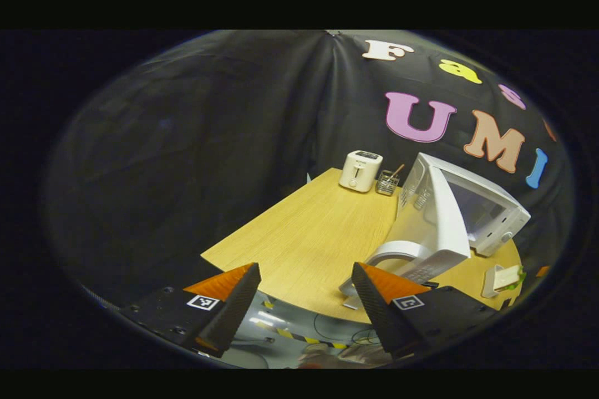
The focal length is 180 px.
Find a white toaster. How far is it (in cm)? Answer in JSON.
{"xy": [360, 170], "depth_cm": 60.5}
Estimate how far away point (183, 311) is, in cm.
5.2
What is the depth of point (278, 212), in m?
0.489
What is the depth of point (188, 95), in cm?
28.2
